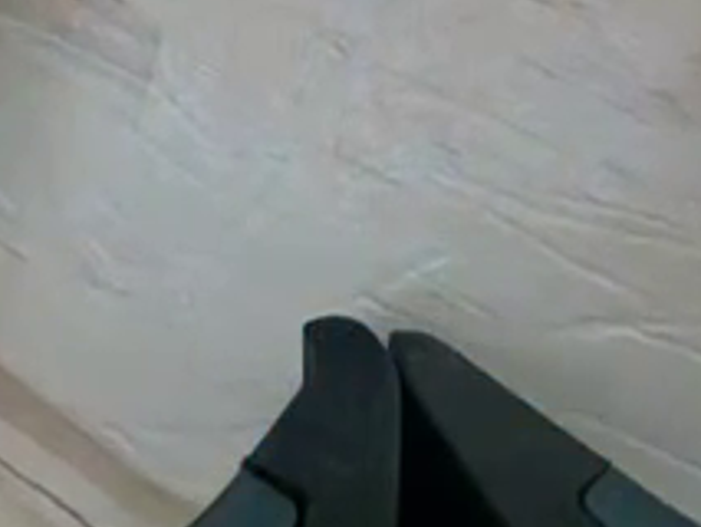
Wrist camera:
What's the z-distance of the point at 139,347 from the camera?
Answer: Approximately 12.7cm
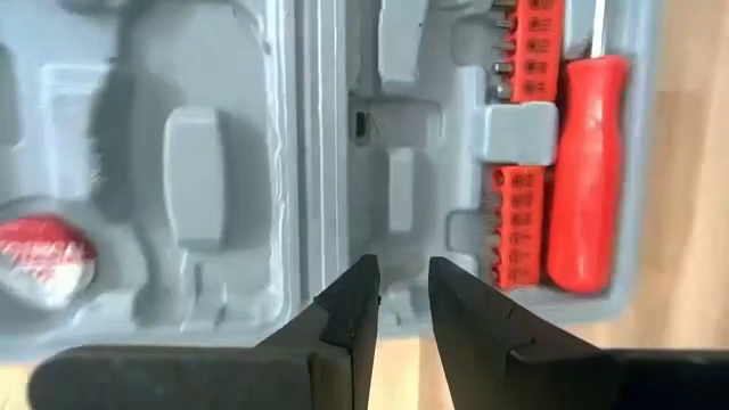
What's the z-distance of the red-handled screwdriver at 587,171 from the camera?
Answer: Approximately 13.5cm
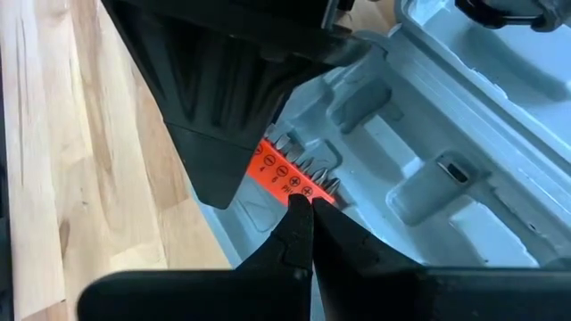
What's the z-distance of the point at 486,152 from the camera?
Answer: Approximately 12.1cm
